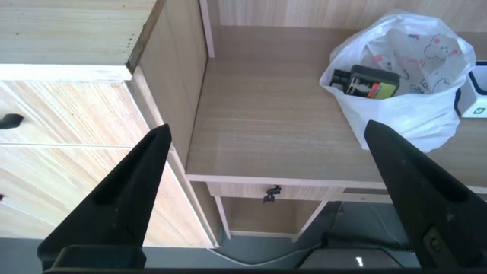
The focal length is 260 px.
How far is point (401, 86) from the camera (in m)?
0.550
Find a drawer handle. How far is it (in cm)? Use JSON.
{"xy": [14, 124], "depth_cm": 31.2}
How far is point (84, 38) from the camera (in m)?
0.257
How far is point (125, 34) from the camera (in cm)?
26.0
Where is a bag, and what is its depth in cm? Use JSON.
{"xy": [408, 46], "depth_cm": 56.7}
